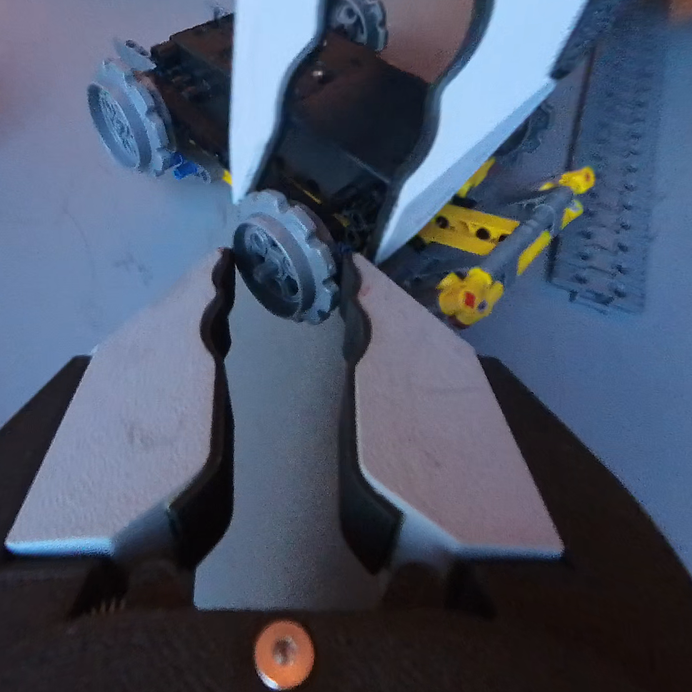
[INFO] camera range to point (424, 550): 0.069 meters
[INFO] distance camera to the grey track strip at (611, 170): 0.251 meters
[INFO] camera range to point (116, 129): 0.169 meters
